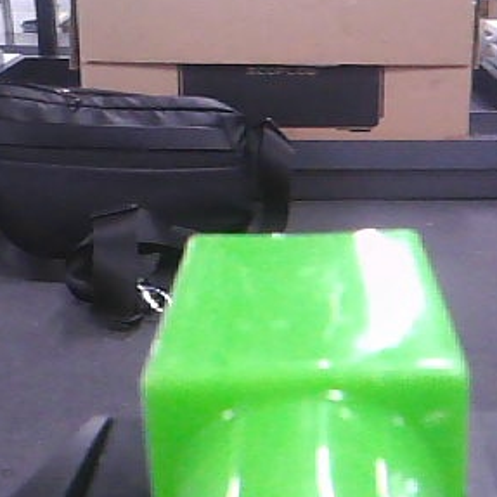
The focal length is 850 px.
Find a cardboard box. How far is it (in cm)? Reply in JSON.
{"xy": [340, 32], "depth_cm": 96.4}
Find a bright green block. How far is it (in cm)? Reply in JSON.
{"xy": [305, 381], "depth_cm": 8.4}
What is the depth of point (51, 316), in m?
0.749
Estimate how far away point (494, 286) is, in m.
0.812
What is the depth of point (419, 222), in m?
0.956
